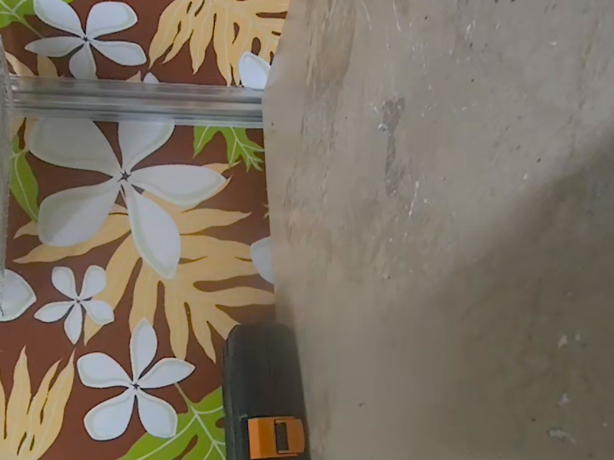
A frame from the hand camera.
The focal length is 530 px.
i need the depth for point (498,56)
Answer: 25 centimeters.
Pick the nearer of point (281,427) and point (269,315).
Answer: Point (281,427).
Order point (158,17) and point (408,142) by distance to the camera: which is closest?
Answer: Point (408,142).
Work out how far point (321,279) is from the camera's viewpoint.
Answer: 48 centimeters.
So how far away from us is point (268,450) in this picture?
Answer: 49 centimeters.
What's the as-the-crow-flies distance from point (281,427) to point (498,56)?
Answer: 37 centimeters.
